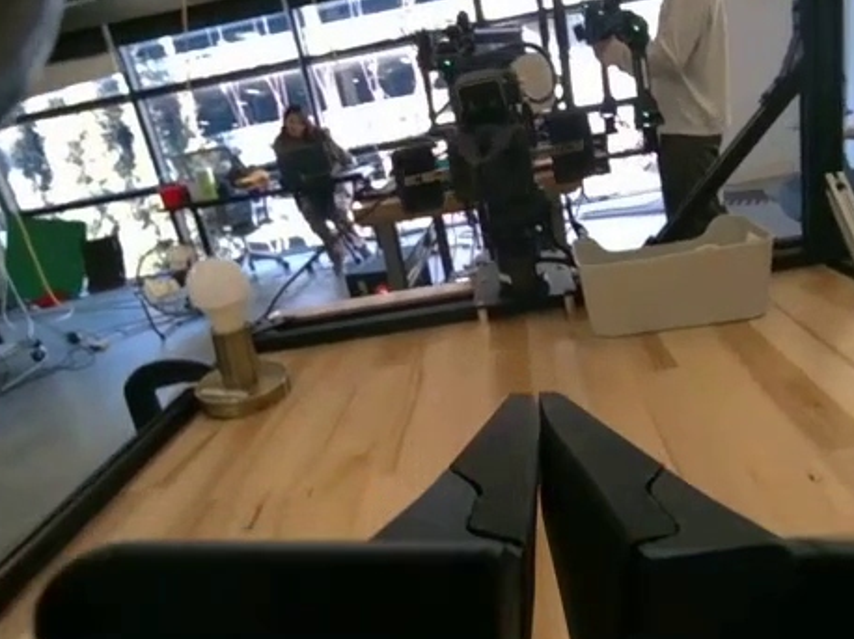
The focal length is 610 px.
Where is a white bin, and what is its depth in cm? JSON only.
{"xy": [688, 284], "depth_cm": 60.0}
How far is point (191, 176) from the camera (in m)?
4.229
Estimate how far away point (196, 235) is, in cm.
425.4
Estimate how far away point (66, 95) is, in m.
4.285
